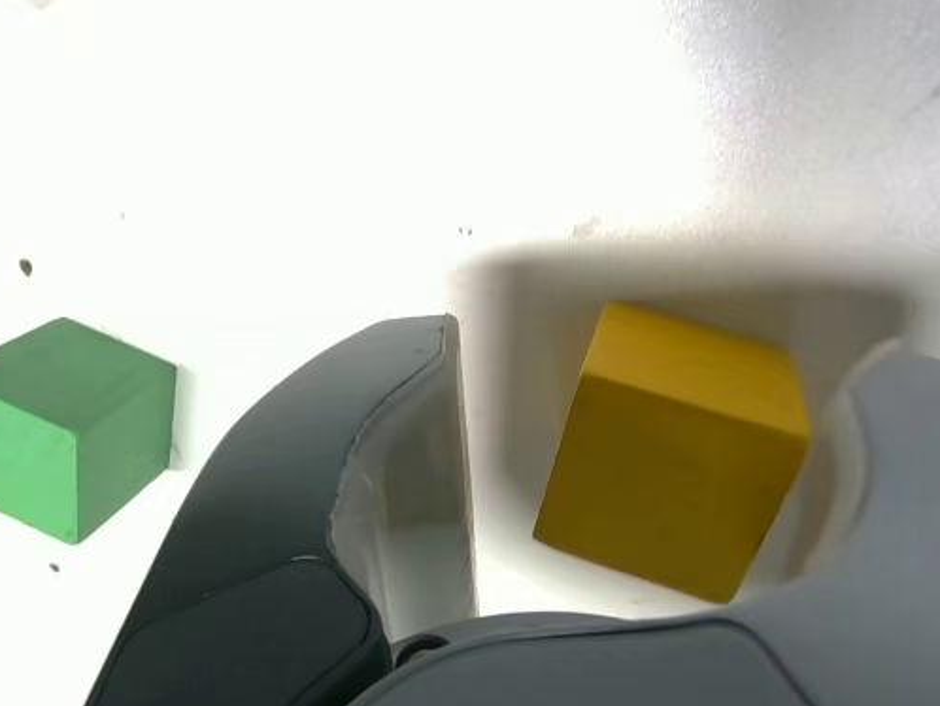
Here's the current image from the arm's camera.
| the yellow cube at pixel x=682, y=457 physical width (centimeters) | 4.0 |
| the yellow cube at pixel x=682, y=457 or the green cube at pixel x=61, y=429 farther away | green cube |
